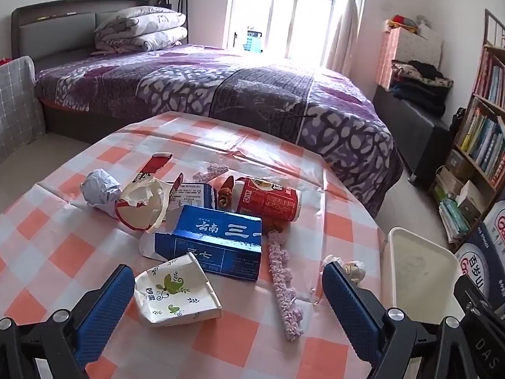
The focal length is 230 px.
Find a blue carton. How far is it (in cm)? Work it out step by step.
Pixel: (223, 241)
Edge pixels: (156, 231), (260, 250)
Apparent size = √((260 - 156)² + (250 - 231)²) = 106 px
Actual size ≈ 12.5 cm
Depth = focal length · actual size / apparent size = 230 · 12.5 / 106 = 27.1 cm
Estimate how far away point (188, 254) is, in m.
0.25
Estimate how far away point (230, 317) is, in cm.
23.0
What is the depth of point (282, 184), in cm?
38.2
